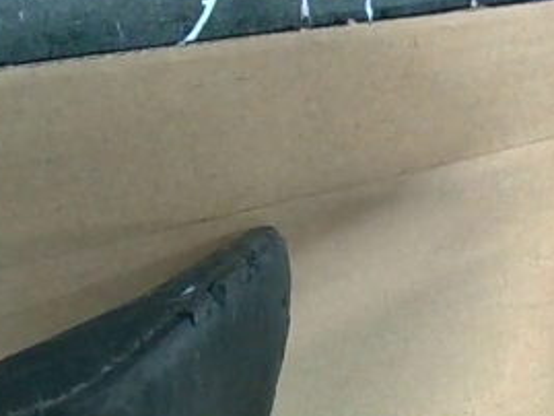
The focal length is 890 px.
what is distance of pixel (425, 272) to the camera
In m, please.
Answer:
Approximately 0.173 m.
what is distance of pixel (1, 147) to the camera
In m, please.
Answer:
Approximately 0.132 m.
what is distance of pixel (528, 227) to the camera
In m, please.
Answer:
Approximately 0.180 m.
